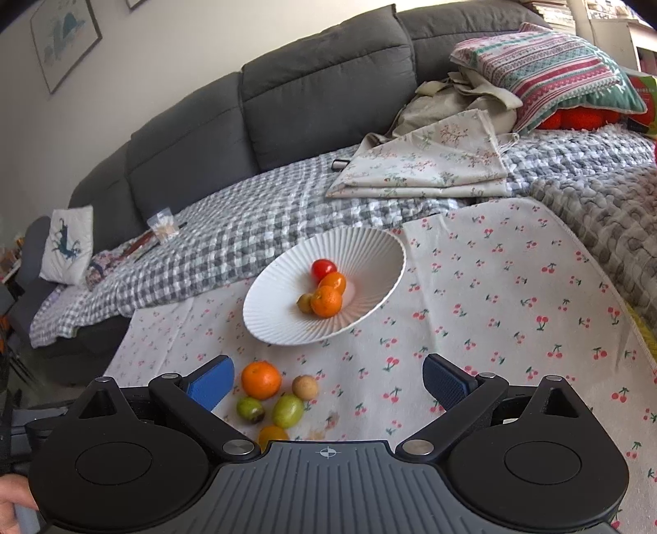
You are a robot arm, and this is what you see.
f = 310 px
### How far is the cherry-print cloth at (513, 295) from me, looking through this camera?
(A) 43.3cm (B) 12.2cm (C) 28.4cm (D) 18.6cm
C

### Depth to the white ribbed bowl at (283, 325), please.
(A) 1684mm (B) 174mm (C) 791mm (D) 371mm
D

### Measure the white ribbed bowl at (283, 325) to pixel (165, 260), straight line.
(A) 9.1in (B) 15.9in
B

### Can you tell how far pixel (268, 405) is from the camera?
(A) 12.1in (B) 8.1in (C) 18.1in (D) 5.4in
A

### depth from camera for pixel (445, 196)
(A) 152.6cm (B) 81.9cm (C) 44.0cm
C

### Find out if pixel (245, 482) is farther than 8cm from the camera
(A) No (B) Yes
A

